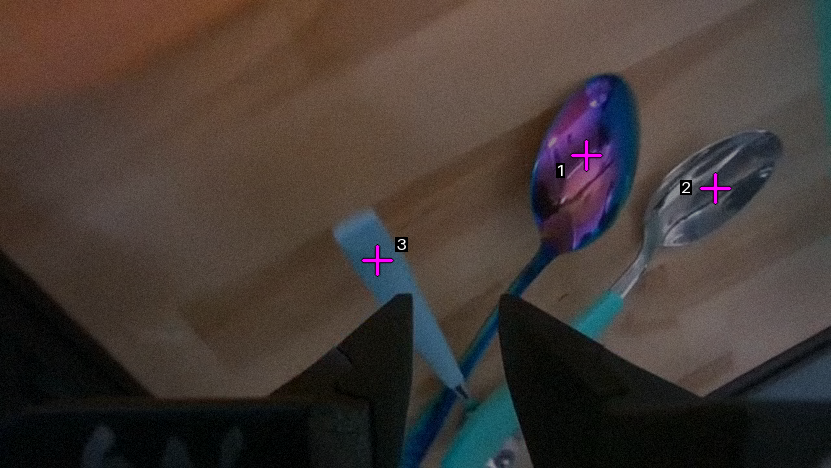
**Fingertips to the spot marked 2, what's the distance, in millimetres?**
139

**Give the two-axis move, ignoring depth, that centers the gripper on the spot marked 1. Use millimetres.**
right by 49; up by 32

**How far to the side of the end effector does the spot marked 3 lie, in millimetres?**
left by 26

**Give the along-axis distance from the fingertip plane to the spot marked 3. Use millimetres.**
48

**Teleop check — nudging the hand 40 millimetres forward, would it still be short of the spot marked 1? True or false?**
true

